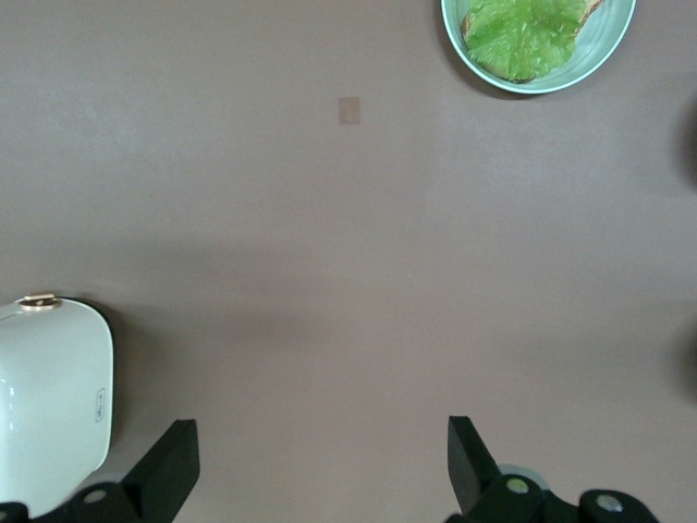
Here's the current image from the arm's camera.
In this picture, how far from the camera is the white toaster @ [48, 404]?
From the viewpoint of this photo, the white toaster @ [48, 404] is 41.0 cm away.

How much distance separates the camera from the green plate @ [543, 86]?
In this image, the depth of the green plate @ [543, 86] is roughly 44.2 cm.

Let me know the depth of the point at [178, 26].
By my estimate, the point at [178, 26] is 46.4 cm from the camera.

